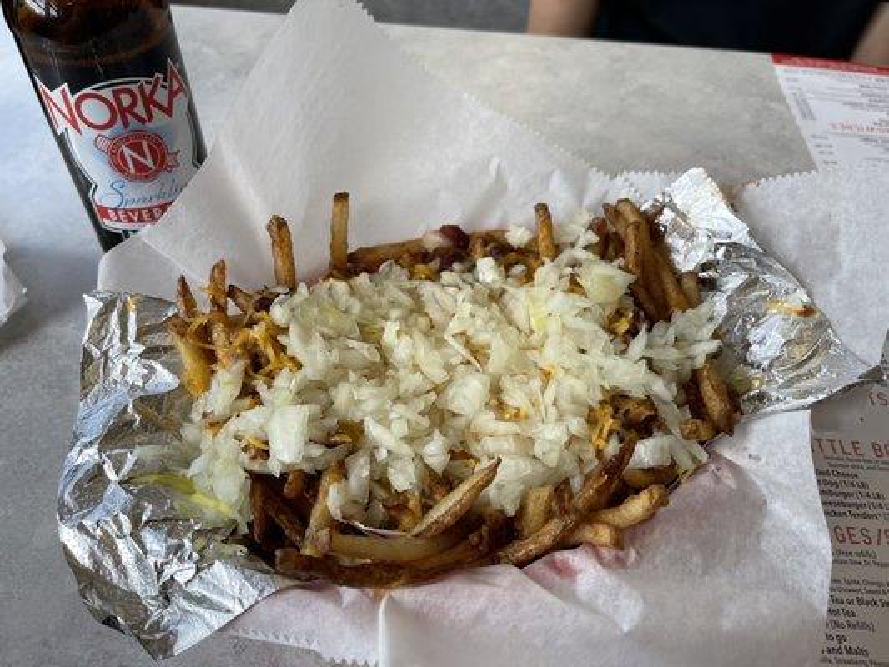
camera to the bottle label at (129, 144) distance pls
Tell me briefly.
51.7 cm.
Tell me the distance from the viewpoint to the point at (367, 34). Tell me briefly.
56.0 cm or so.
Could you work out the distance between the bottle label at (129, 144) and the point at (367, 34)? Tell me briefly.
Around 11.8 cm.
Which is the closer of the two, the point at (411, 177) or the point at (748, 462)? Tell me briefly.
The point at (748, 462) is closer to the camera.
